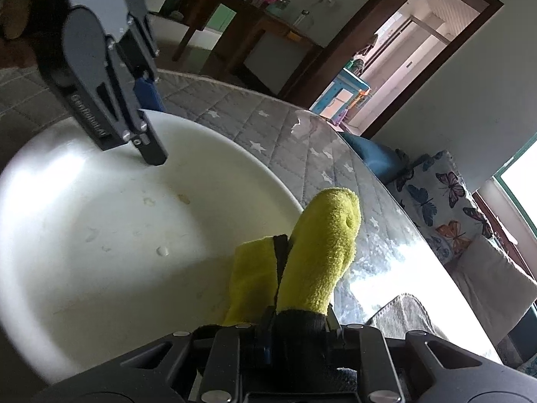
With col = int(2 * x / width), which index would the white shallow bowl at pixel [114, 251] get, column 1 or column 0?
column 0
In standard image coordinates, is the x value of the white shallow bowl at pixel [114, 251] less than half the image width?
yes
